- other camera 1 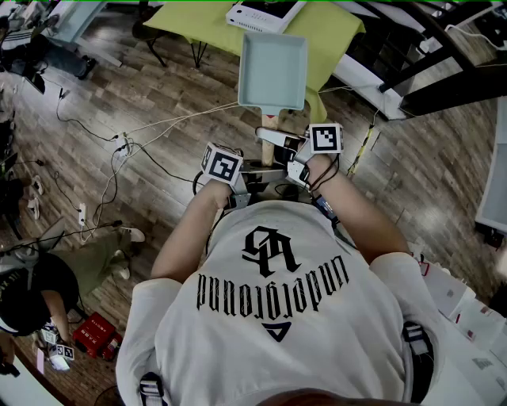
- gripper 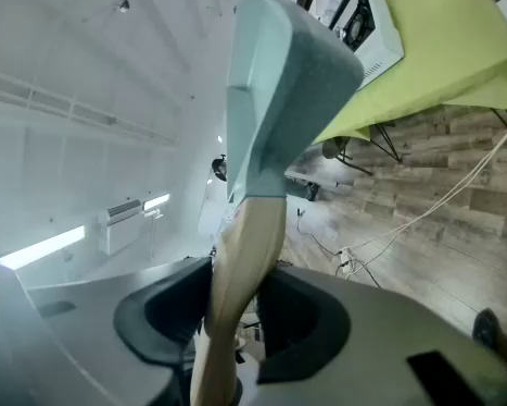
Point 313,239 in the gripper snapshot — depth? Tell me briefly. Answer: Looks like 2.14 metres.
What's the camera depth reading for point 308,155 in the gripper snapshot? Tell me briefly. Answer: Estimated at 2.85 metres.
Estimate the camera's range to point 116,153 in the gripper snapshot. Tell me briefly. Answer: 2.38 metres or so.
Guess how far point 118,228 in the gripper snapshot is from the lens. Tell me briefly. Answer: Point 118,228 in the gripper snapshot sits about 2.28 metres away.
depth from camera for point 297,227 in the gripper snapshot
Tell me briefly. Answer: About 2.72 metres.
